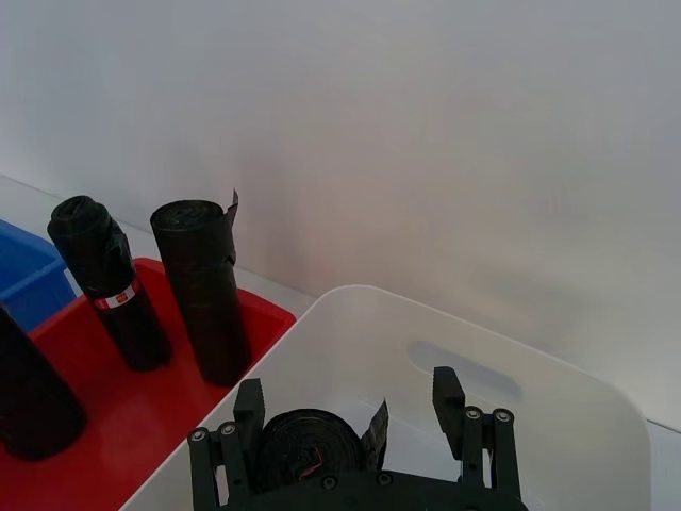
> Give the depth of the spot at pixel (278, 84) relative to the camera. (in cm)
31.8 cm or so.
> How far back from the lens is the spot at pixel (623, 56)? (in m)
Roughly 0.208 m.
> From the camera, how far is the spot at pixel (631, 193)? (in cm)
24.4 cm.
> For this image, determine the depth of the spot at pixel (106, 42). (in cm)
It's 37.6 cm away.
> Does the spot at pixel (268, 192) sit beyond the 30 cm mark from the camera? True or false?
true
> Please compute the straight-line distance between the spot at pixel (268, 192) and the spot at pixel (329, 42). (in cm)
About 15.3 cm apart.
